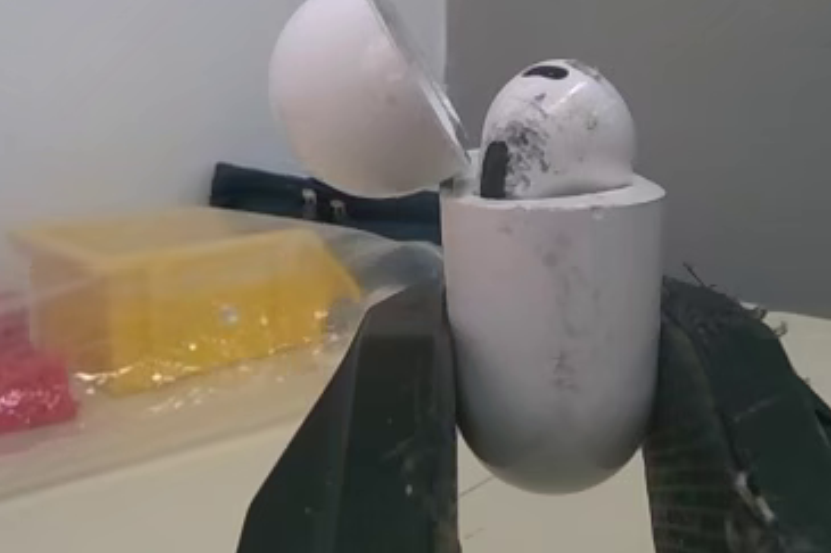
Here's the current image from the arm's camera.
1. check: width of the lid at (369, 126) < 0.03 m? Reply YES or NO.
YES.
